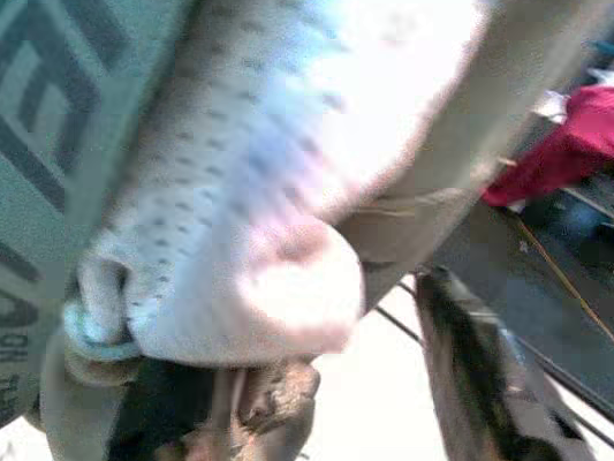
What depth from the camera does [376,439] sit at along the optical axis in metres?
0.932

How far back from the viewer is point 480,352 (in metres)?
0.078

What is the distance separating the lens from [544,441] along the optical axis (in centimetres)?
6.5

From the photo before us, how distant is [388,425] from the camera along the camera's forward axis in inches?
37.45

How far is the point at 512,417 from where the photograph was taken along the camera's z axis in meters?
0.068

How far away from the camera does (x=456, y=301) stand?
0.089 metres

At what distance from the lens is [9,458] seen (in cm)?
69.0
